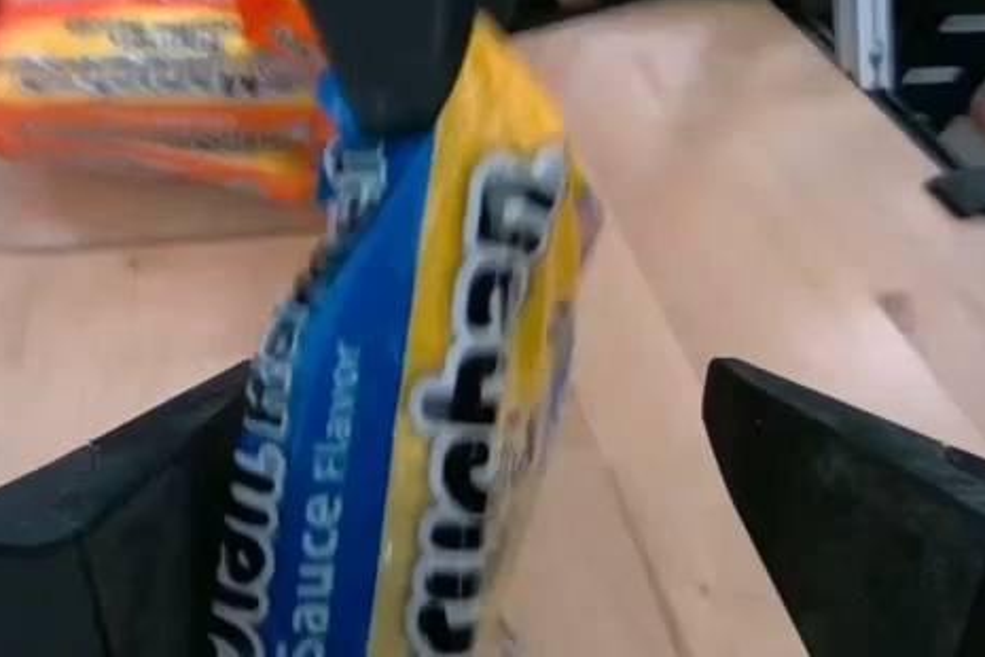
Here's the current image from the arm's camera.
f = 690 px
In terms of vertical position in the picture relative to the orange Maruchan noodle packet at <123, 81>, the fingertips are further down.
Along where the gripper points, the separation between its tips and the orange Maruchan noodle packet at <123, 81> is 0.15 metres.
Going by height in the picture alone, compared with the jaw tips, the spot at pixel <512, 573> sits lower.
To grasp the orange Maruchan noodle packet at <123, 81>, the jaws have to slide left.
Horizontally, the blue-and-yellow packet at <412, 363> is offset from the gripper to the left.
